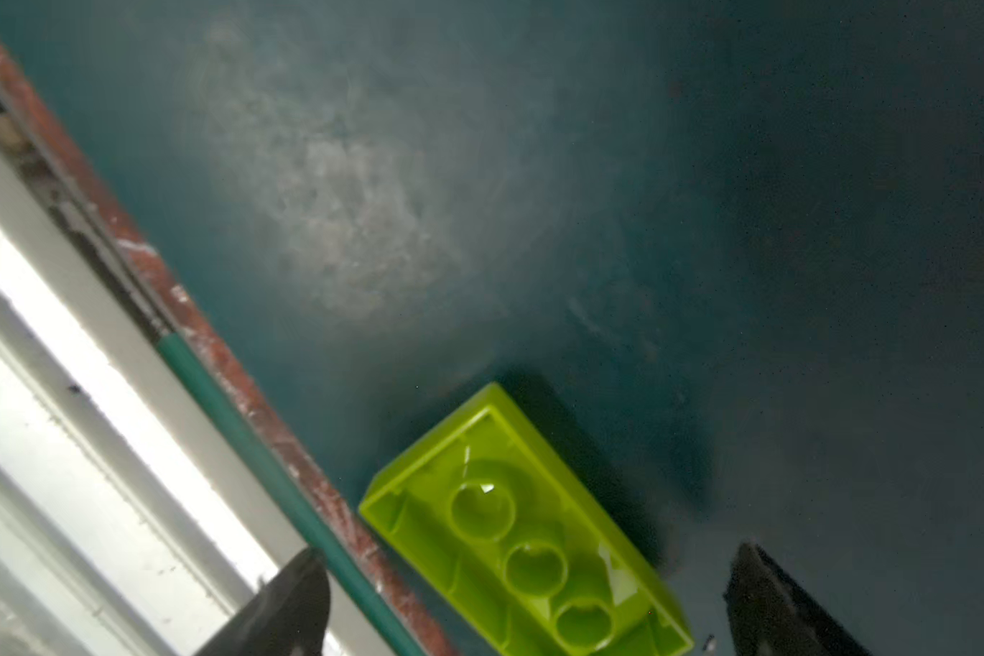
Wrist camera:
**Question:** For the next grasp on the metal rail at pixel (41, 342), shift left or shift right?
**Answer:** left

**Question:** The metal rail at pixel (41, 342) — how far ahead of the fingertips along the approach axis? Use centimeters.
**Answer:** ~2.0 cm

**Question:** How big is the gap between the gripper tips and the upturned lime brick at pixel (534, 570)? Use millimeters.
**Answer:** ~4 mm

